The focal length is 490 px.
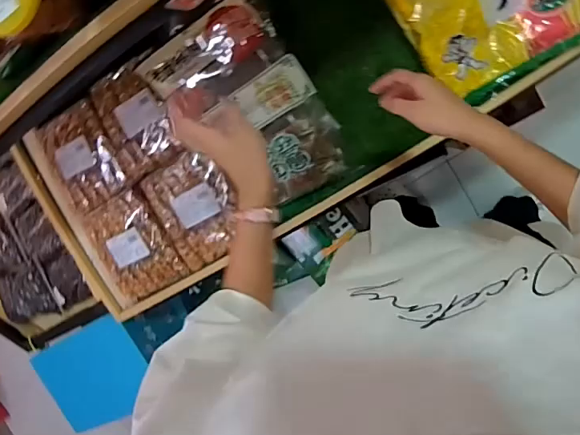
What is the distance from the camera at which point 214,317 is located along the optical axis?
48.6 centimetres

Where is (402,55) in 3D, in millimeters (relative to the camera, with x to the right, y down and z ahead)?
(194, -277, 800)

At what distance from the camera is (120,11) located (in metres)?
0.453

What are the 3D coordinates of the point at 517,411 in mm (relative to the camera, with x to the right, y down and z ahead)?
(103, 93, 197)

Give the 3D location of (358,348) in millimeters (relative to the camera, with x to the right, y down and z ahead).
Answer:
(40, 79, 286)

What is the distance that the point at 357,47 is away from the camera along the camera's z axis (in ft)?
2.603

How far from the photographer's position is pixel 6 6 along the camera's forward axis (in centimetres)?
33.6

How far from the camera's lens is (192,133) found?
534mm

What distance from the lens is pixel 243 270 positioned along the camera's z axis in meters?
0.531

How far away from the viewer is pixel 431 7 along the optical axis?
0.722 metres

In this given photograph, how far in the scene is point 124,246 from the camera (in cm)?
91.9

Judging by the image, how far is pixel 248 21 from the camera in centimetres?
72.8
